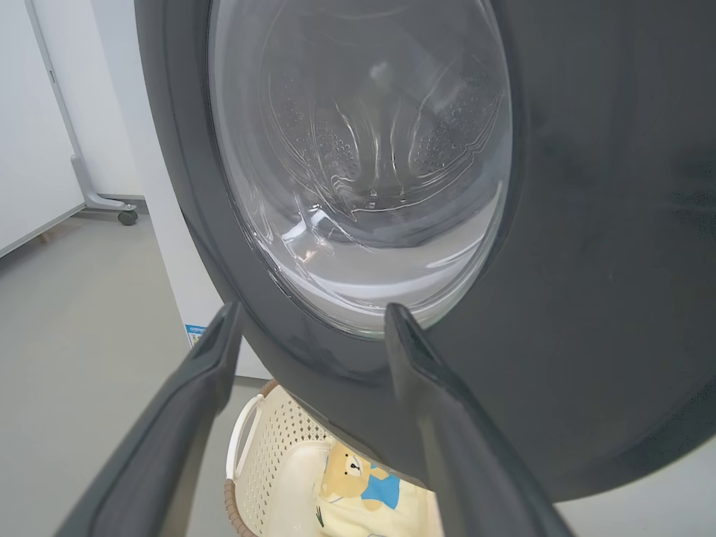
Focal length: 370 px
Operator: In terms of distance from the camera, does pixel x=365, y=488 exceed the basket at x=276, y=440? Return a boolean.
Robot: false
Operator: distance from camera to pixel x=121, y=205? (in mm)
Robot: ~1178 millimetres
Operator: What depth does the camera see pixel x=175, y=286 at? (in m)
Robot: ~0.526 metres
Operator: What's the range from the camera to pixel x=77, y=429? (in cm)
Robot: ~55.0 centimetres
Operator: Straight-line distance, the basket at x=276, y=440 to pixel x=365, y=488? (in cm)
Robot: ~15.1 centimetres
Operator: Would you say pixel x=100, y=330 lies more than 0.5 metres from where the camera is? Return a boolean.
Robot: true
